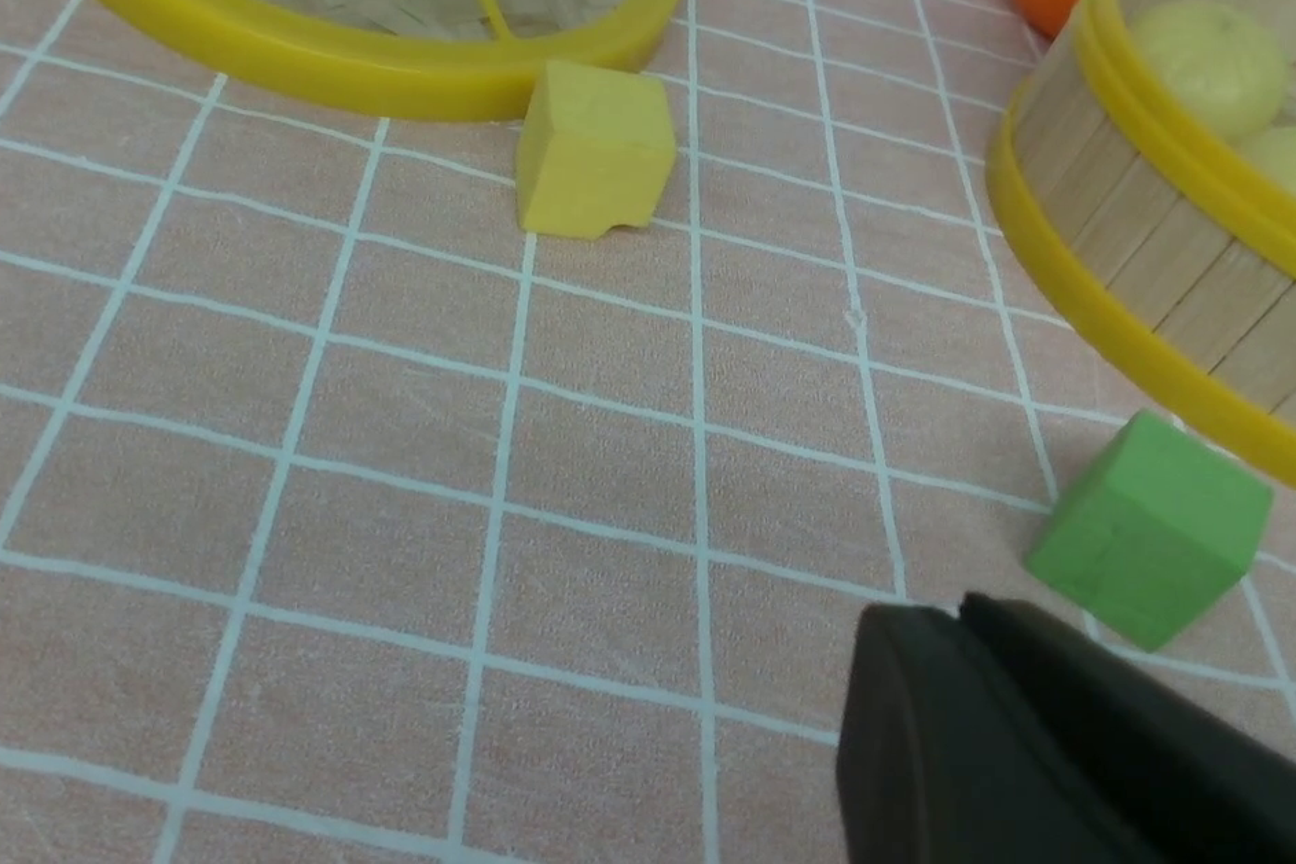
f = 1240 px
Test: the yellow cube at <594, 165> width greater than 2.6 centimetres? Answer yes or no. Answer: yes
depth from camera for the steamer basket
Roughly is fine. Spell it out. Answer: thirty-six centimetres
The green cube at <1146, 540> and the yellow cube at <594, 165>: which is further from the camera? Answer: the yellow cube
